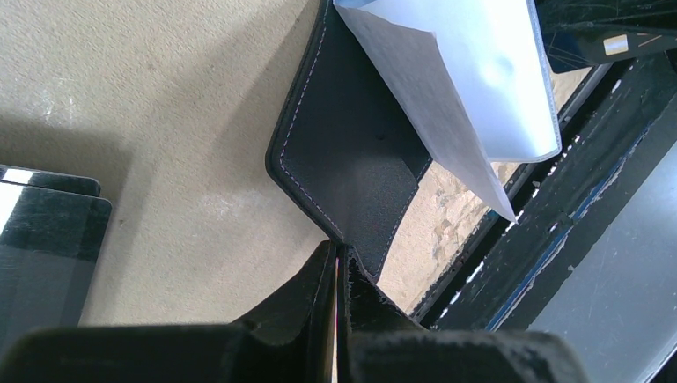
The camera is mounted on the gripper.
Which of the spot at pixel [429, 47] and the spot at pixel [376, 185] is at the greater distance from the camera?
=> spot at pixel [376, 185]
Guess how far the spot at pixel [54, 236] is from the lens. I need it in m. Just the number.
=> 0.121
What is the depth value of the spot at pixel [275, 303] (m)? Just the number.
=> 0.087
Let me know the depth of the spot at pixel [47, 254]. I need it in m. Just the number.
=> 0.122
